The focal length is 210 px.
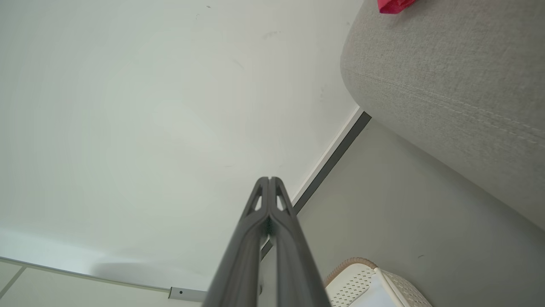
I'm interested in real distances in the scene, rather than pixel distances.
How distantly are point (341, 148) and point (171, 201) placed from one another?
2.139 ft

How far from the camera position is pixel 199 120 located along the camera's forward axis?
0.627m

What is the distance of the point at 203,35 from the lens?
1.682 ft

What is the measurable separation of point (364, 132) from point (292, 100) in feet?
0.900

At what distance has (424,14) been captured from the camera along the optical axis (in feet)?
0.648

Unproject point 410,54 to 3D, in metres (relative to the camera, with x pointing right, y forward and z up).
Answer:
(0.147, 0.214, 0.122)

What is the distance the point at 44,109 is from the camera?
0.545m

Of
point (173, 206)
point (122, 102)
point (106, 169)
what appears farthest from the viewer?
point (173, 206)

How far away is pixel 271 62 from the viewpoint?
56.8cm

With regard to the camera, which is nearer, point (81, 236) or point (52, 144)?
point (52, 144)

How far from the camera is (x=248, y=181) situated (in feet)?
2.531

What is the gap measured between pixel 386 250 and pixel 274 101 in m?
0.501

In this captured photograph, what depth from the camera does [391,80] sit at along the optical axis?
24.5 centimetres

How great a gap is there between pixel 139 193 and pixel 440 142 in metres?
0.842

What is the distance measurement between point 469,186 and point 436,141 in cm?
28.2

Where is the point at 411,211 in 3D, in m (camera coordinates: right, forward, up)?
(0.328, 0.481, -0.097)

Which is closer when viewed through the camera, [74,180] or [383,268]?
[383,268]

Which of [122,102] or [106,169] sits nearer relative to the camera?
[122,102]

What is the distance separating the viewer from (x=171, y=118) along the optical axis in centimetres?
61.4

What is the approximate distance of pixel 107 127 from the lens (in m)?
0.600

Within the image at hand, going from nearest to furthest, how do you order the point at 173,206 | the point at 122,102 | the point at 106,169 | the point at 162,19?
the point at 162,19 → the point at 122,102 → the point at 106,169 → the point at 173,206

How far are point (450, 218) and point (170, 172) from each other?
2.537ft

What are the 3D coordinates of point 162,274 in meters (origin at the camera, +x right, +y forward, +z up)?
(-0.533, 1.002, -0.510)
